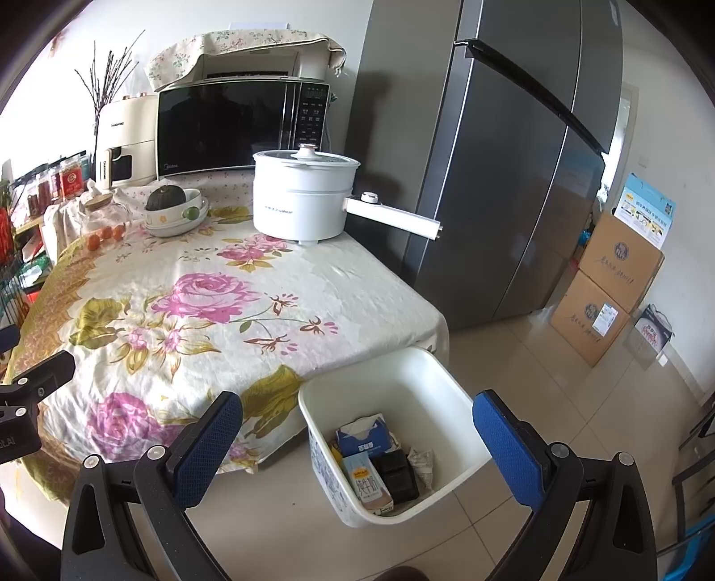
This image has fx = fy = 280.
1. What's the depth to the black packet @ (396, 474)? Roughly is fine. Reply in plain English.
Close to 43cm.
2. At what distance from the camera does the white electric pot @ (304, 197) appear? Roughly is fine. Reply in plain English.
49cm from the camera.
3. What distance separates the white electric pot @ (304, 197) from the white rectangular plastic bin @ (452, 393)? Roughly is fine. Reply in plain English.
Approximately 43cm.
4. Estimate the distance that separates the black packet @ (396, 474) and the blue-and-white milk carton @ (369, 485). Roughly is fine. Reply in plain English.
approx 7cm
5. Is the separation between the blue-and-white milk carton @ (369, 485) and the camera under 70cm? Write 1 for yes and 0 for no.
1
6. Guess how far the torn blue-and-white box @ (364, 436) is from the lens. Roughly is fine. Reply in plain English.
Around 47cm.
7. Measure the spot at (178, 211) to the spot at (374, 107), straight line. Roughly is fine. Reply in plain English.
My estimate is 63cm.
8. how far away is the torn blue-and-white box @ (364, 436) from the spot at (572, 424)
Roughly is fine. Reply in plain English.
Approximately 71cm.
